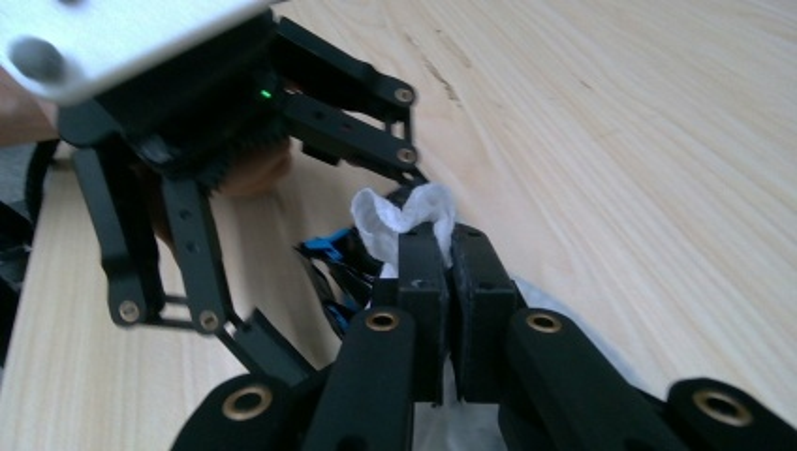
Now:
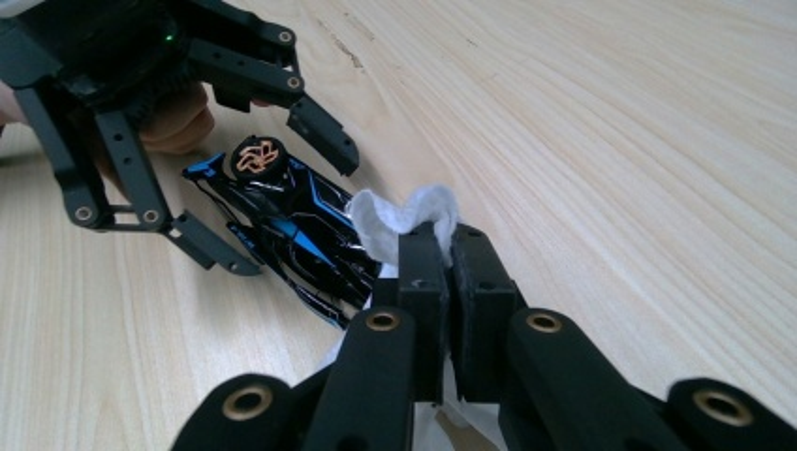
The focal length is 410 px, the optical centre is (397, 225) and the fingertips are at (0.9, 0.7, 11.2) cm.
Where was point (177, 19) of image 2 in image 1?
[277, 69]
